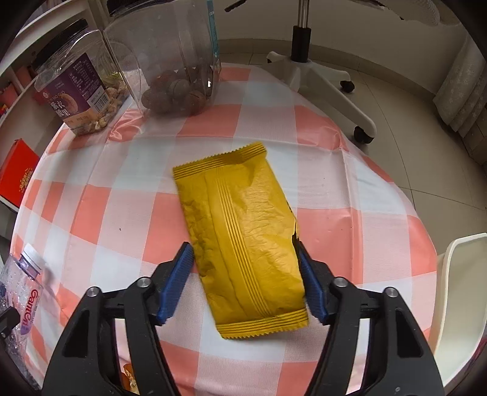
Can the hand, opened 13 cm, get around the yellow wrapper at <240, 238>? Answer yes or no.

yes

